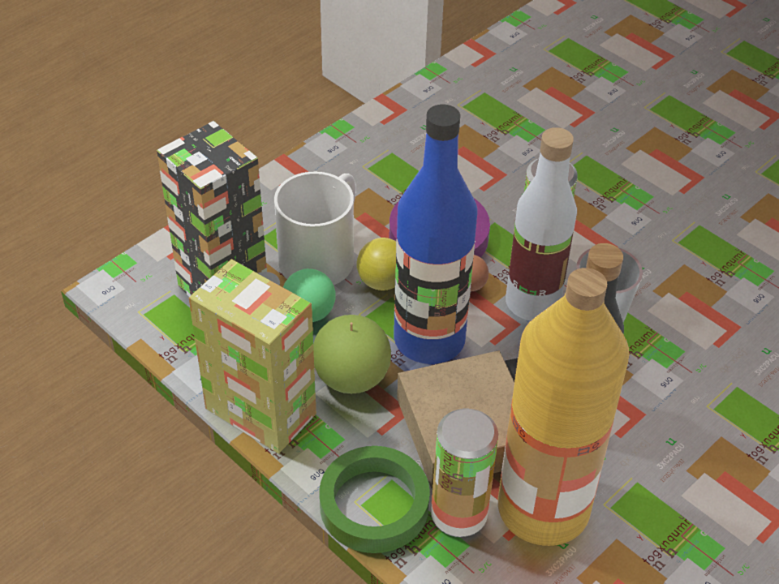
**Question:** The can at [463, 471] — depth?
Options: 5.8 m | 1.1 m | 3.3 m | 1.9 m
**Answer:** 1.1 m

**Question:** How much farther off is point [177, 559] than the bottle at [435, 249]?
Options: 0.6 m | 1.0 m
**Answer:** 1.0 m

**Question:** How far does the camera sit from the ball at [313, 290]?
Options: 1.3 m | 0.8 m
**Answer:** 1.3 m

**Question:** Which has the lower depth value, point [677, 295] or point [445, 144]?
Options: point [677, 295] | point [445, 144]
**Answer:** point [445, 144]

**Question:** What depth would a depth sensor at the camera report for point [686, 34]?
Options: 1.0 m | 1.7 m | 2.8 m | 4.5 m
**Answer:** 1.7 m

**Question:** Estimate the real-world distance between the can at [463, 471] and point [283, 241].
Options: 0.2 m | 0.9 m | 0.4 m | 0.6 m
**Answer:** 0.4 m

**Question:** Estimate the distance between the camera and point [666, 580].
Options: 0.6 m | 1.1 m
**Answer:** 1.1 m

